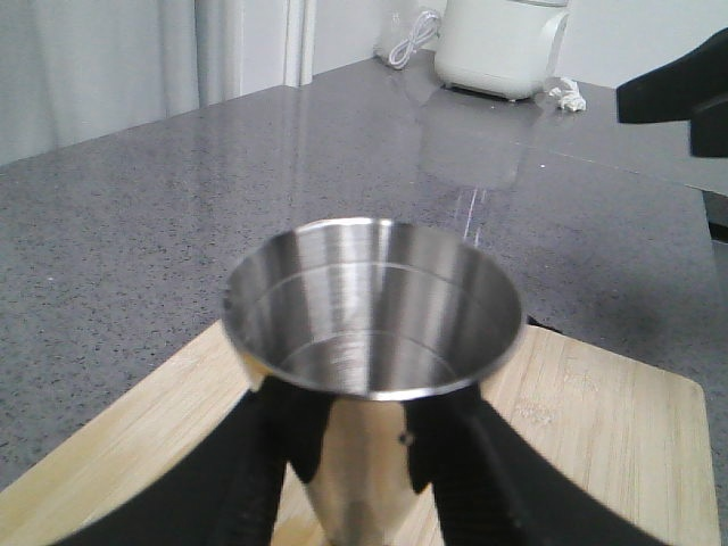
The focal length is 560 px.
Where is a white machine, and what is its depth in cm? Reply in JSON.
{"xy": [498, 46], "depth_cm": 97.6}
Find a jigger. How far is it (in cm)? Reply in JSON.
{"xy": [360, 319], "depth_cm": 11.4}
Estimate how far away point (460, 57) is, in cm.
100.8
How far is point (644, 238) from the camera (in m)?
0.574
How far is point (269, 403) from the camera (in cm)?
9.2
